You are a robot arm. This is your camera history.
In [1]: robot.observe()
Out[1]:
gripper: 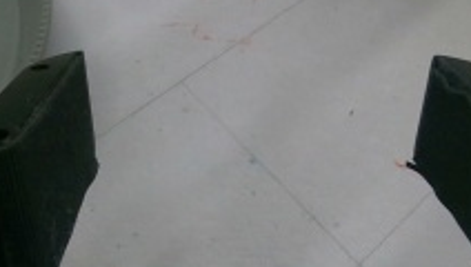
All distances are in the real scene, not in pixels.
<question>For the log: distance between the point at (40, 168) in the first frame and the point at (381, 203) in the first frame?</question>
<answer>About 12.4 cm apart.</answer>
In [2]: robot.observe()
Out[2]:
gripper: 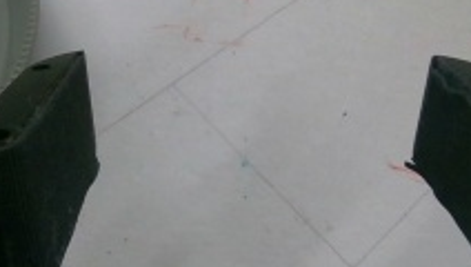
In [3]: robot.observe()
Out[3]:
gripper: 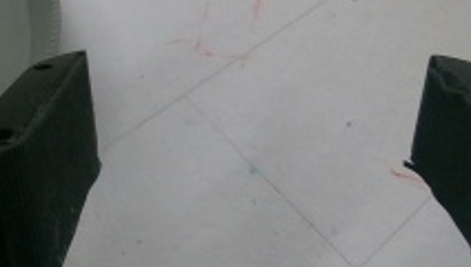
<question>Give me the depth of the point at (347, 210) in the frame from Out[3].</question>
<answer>17.4 cm from the camera.</answer>
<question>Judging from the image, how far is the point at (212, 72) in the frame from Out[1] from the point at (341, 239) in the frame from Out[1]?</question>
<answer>They're about 8.0 cm apart.</answer>
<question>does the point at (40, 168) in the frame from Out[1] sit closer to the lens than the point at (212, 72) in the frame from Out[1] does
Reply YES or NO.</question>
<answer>YES</answer>
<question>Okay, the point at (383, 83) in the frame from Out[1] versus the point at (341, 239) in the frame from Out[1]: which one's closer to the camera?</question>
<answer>The point at (341, 239) in the frame from Out[1], it seems.</answer>
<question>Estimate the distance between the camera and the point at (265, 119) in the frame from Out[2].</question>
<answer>Its depth is about 18.1 cm.</answer>
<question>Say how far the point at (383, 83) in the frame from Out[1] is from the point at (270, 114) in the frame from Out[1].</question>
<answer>Around 4.9 cm, point to point.</answer>
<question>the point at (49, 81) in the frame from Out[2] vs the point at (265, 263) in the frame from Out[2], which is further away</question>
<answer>The farther one is the point at (265, 263) in the frame from Out[2].</answer>
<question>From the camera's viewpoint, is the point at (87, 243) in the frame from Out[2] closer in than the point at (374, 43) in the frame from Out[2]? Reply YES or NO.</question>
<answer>YES</answer>
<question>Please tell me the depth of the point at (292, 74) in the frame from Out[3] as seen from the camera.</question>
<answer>Roughly 20.3 cm from the viewpoint.</answer>
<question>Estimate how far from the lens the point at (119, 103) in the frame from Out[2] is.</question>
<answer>Its depth is about 18.1 cm.</answer>
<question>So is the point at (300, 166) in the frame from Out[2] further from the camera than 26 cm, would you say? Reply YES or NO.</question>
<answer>NO</answer>
